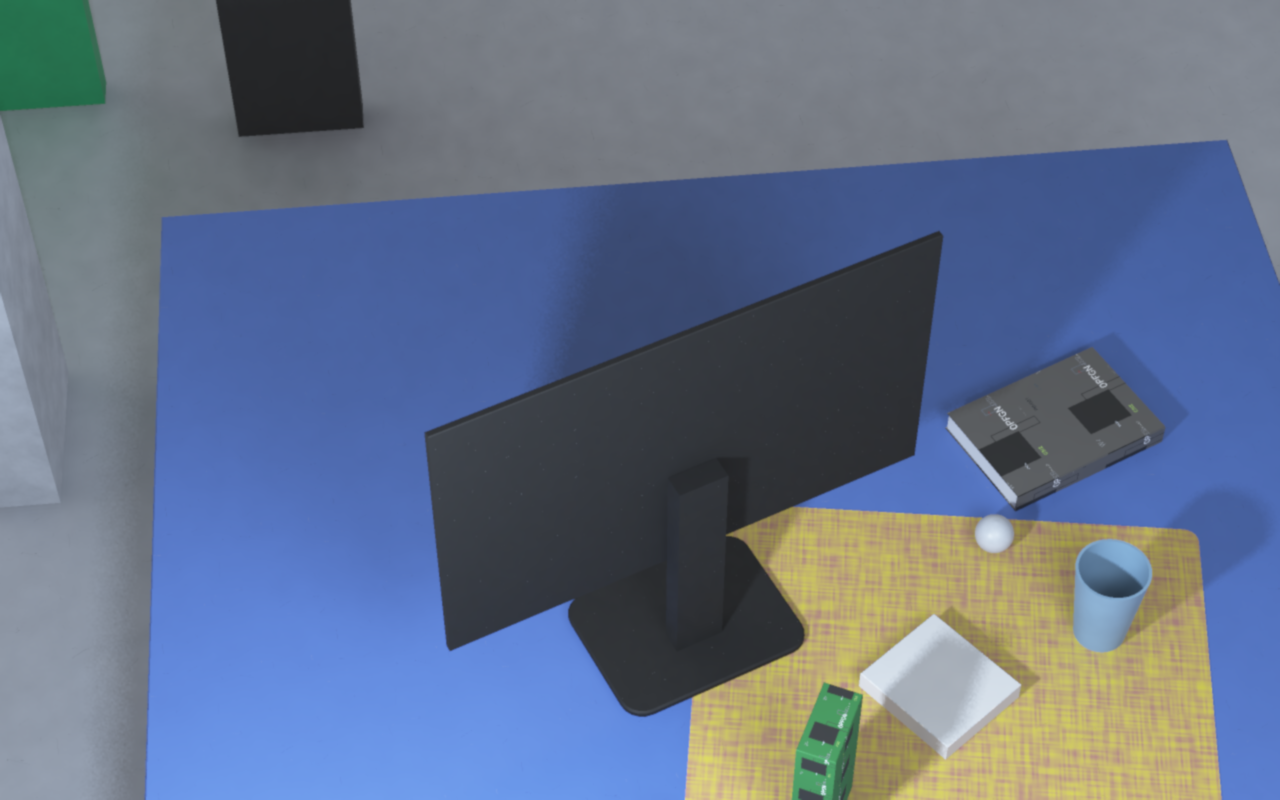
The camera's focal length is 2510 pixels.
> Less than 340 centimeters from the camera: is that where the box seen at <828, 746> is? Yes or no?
yes
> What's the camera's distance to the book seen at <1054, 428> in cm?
around 287 centimeters
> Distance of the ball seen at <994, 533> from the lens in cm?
around 275 centimeters
